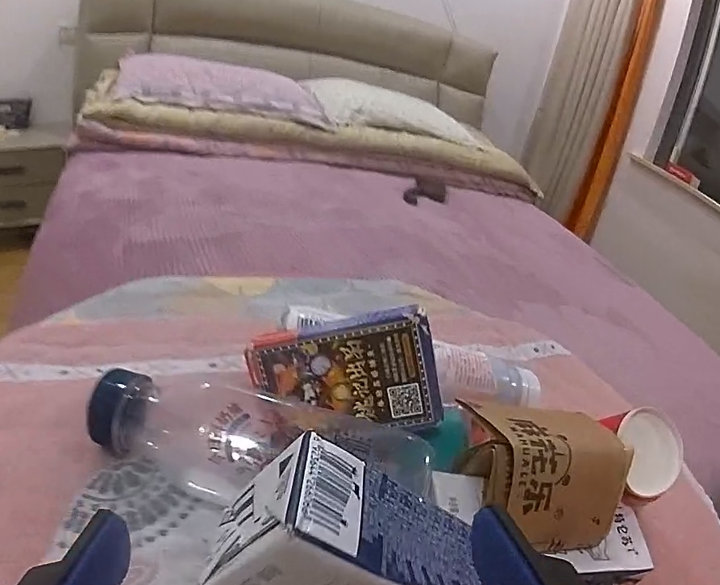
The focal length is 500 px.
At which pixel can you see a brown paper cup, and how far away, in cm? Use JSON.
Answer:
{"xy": [554, 479], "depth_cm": 19.0}

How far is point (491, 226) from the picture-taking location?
1.431 m

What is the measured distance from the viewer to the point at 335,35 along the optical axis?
75.44 inches

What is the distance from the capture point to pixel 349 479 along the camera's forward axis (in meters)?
0.133

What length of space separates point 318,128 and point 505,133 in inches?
59.64

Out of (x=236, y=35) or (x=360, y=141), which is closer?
(x=360, y=141)

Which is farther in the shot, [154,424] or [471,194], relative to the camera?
[471,194]

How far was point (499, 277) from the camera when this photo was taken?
1.082 metres

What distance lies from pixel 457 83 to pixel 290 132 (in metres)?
1.174

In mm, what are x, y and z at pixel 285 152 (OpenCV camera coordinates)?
(-215, -432, 1461)

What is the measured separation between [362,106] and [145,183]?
0.896 metres

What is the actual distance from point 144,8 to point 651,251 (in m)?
2.354

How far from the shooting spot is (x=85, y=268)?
70.2cm

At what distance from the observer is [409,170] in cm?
165.9

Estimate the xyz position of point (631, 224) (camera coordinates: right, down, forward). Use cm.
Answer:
(131.6, -37.8, 214.1)

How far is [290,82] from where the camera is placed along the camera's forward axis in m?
1.647

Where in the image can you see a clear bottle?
(215, 435)

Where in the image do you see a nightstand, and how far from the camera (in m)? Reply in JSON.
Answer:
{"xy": [10, 181], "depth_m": 1.508}

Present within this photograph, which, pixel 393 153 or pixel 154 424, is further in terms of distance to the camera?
pixel 393 153

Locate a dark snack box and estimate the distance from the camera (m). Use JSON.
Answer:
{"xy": [352, 374], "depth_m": 0.233}

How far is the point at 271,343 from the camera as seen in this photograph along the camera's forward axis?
23.5 centimetres

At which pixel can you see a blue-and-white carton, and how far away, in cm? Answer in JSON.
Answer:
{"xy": [360, 560], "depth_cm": 11.4}
